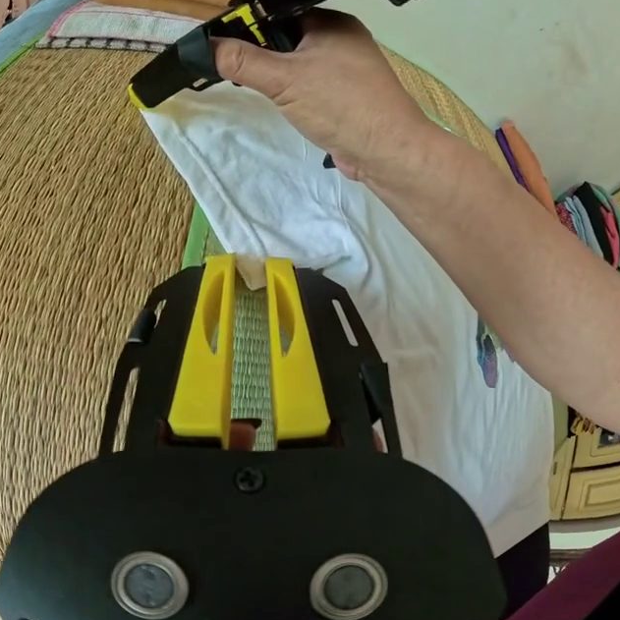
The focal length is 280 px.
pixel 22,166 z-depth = 4.9 in
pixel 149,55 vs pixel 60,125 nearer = pixel 60,125
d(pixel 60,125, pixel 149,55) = 6.7 in
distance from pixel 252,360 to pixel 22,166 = 10.3 in
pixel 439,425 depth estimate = 11.4 in
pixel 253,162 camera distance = 9.4 in
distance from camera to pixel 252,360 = 8.0 in
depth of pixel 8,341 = 4.4 in
